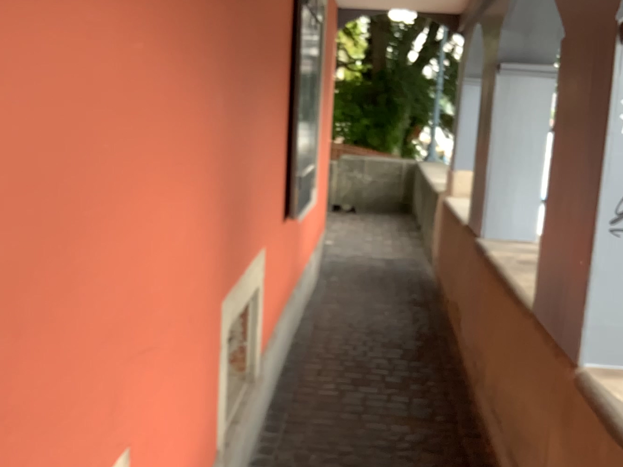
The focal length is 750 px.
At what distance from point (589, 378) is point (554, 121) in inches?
34.3

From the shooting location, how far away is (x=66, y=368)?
1.06 metres

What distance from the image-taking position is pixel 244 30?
235cm

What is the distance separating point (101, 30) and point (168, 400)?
847 millimetres

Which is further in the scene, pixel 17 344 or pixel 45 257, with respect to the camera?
pixel 45 257

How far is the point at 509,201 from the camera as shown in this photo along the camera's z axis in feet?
13.6

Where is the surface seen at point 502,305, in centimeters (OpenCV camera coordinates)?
(82, 31, 320)

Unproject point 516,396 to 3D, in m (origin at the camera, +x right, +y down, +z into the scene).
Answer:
(0.76, 0.60, 2.75)

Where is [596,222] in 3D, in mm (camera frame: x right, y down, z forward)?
(781, -30, 2053)

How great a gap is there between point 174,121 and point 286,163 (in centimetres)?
205

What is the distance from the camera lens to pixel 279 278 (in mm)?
3681

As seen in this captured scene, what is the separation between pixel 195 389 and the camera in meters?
1.95

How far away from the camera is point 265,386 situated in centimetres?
338

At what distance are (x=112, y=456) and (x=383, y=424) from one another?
2187mm

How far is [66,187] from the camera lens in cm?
102

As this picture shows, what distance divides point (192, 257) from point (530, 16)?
2710 millimetres

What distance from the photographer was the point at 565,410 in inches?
82.6

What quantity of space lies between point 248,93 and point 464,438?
1.77 m

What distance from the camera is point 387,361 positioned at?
419 centimetres
